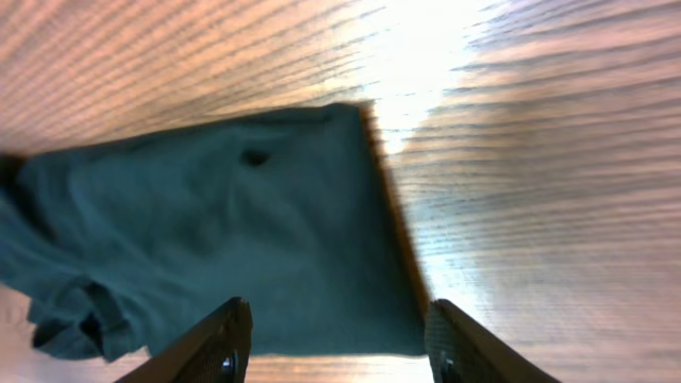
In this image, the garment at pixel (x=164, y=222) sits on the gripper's left.
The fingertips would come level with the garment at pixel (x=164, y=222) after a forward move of 0.116 m.
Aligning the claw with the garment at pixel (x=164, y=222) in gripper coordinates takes 0.110 m left and 0.038 m down.
